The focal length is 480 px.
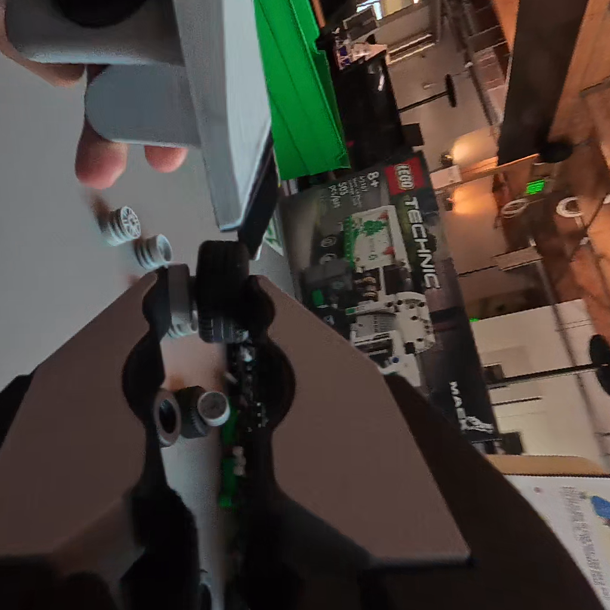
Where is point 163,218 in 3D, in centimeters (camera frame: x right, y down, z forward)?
(-9.9, -5.8, 31.5)

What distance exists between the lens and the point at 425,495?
74 millimetres

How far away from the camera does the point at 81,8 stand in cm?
10.5

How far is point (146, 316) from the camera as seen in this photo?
0.354 ft

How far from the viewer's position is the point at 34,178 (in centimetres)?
19.7

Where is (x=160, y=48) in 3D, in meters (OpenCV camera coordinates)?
(-0.033, -0.057, 0.106)

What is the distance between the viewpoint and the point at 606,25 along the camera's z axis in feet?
18.200

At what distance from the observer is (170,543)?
19.3cm

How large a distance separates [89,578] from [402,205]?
617 mm

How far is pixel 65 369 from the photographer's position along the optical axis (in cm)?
8.8

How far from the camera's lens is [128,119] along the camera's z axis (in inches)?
6.00

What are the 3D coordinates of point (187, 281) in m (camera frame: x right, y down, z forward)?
(-0.034, -0.006, 0.131)

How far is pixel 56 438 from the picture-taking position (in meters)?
0.073
